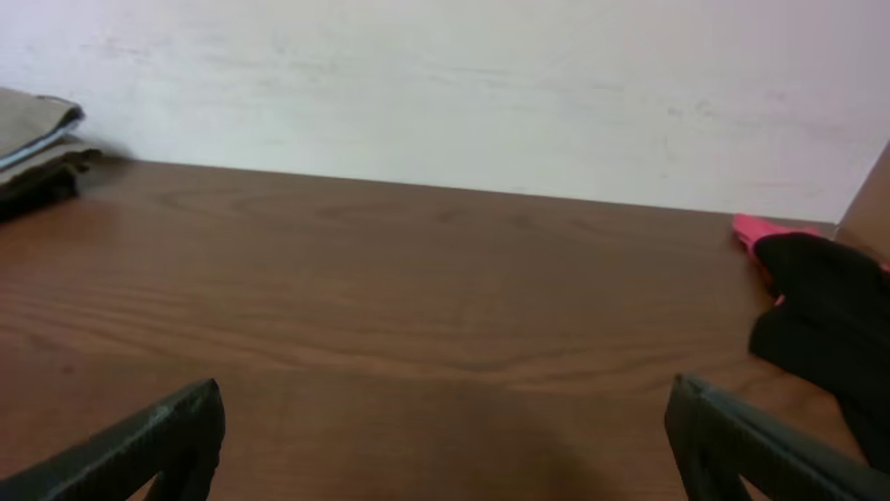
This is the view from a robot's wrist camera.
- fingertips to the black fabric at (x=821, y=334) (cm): 44.2
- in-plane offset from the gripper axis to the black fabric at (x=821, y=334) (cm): right: 32.7, then down: 15.7
